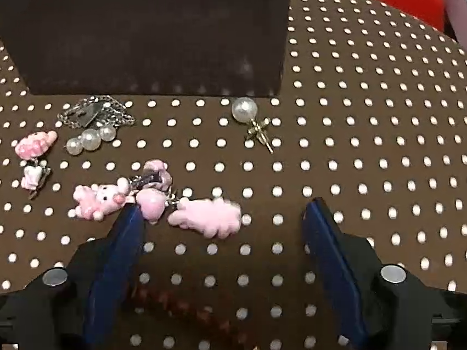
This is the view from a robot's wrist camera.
Input: Tell me the actual length of the pink bear charm located at [209, 218]. Give it in millimeters.
Output: 27 mm.
Input: For my lab report, what is the width of the pink bear charm located at [209, 218], in millimeters?
Output: 13 mm.
Input: How far is the pink bear charm located at [209, 218] from me, looking through this camera, in millimeters?
Output: 120 mm.
